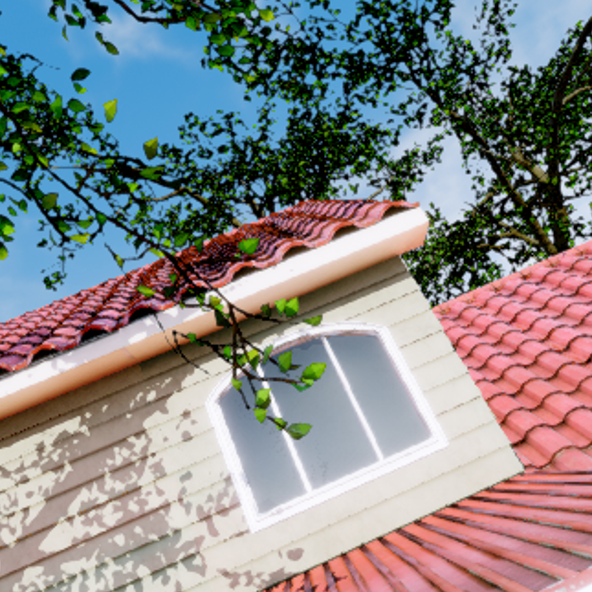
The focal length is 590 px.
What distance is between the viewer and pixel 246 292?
5.81m

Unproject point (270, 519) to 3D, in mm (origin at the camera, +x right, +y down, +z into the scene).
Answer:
(-246, 2047, 5373)

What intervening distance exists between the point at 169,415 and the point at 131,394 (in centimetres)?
47

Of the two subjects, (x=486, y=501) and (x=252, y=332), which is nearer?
(x=486, y=501)

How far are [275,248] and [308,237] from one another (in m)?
0.52

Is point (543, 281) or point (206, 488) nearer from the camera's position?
point (206, 488)

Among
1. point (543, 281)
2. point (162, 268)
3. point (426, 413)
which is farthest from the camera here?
point (543, 281)

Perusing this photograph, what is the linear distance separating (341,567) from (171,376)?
2.49 metres

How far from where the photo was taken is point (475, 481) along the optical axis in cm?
541

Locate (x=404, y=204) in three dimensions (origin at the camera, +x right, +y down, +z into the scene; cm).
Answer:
(110, -94, 607)

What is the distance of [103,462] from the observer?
5675mm

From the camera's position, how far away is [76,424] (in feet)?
19.2

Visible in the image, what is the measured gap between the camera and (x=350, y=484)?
5.46 m

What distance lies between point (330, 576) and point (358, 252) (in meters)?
3.00

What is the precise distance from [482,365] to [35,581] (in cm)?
609

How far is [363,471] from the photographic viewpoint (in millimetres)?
5481

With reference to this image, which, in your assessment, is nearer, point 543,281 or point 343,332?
point 343,332

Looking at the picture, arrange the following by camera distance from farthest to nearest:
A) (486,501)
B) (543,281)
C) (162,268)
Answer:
(543,281) > (162,268) > (486,501)

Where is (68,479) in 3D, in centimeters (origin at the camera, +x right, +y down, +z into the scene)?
(-222, 178, 563)

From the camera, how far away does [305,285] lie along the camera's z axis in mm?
6120

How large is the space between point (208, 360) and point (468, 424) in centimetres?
264

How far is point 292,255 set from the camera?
611cm

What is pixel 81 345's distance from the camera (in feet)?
18.7
